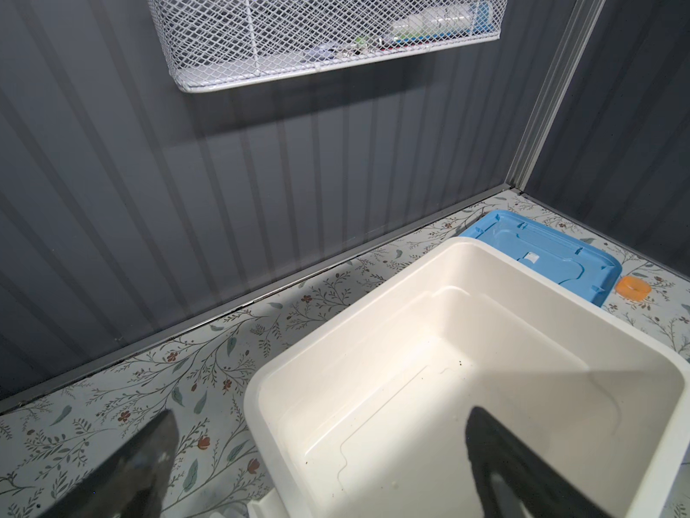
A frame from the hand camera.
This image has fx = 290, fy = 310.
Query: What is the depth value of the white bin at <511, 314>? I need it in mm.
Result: approx. 371 mm
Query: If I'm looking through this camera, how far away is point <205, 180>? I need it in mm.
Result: approx. 404 mm
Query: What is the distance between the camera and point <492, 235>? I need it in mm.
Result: approx. 649 mm
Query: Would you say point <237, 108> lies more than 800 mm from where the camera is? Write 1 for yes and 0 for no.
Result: 0
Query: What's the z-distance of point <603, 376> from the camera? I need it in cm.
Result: approx. 31.4 cm
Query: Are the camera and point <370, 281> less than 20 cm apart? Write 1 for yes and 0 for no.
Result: 0
